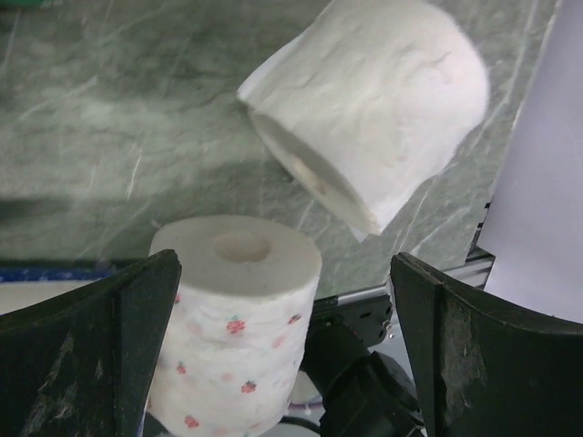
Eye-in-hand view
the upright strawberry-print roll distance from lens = 18.4 cm
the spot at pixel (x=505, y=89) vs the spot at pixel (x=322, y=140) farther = the spot at pixel (x=505, y=89)
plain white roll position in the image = (x=373, y=118)
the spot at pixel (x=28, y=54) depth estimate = 18.1 cm
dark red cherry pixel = no dark red cherry in view
